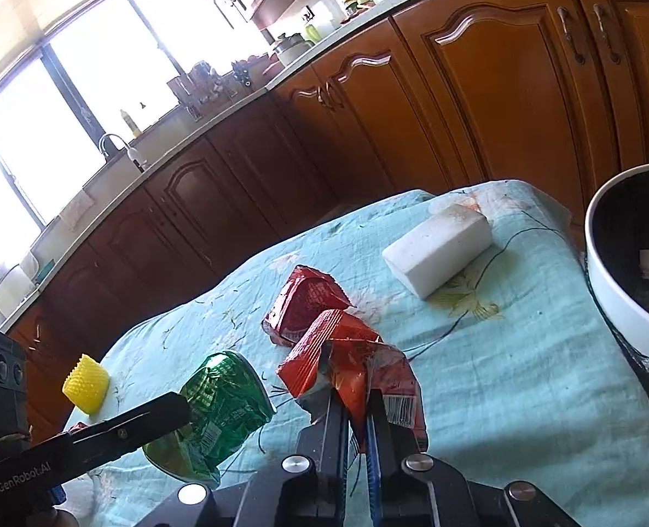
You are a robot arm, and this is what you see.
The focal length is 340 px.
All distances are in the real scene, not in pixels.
Distance, pixel (543,454) to pixel (98,236)?
Answer:
1.58 metres.
So how far is pixel (252,201) from pixel (131,274)?
Answer:
0.64 metres.
Can you tell if pixel (545,287) is closer to the camera than pixel (543,454)? Answer yes or no.
Answer:
No.
